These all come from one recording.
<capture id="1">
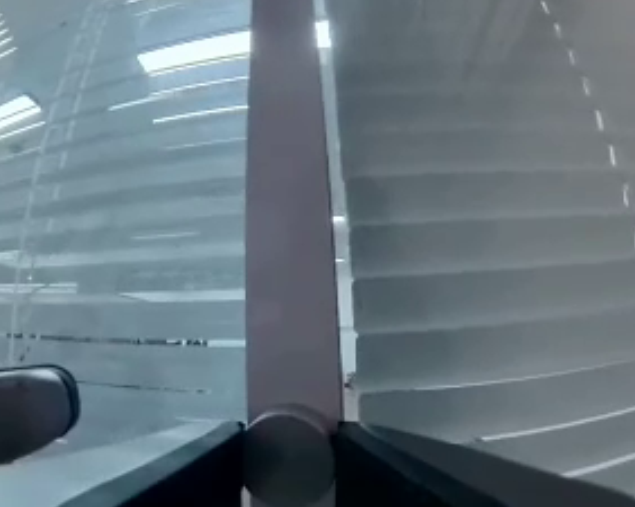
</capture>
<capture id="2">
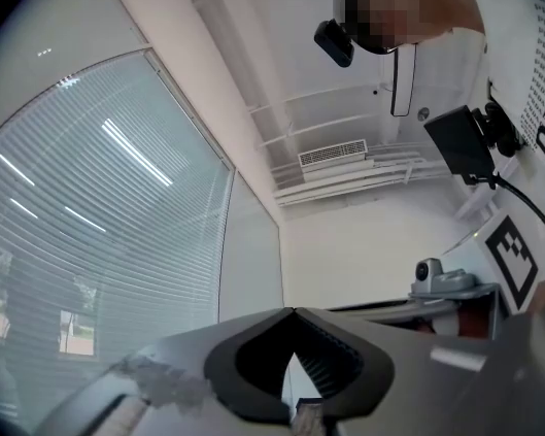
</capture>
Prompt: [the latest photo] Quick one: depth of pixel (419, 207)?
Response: 1.810 m.

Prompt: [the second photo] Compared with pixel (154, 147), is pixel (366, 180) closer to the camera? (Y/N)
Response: N.

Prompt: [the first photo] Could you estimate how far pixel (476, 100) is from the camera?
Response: 0.171 m.

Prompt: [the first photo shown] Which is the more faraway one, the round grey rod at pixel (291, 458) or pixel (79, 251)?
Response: Pixel (79, 251).

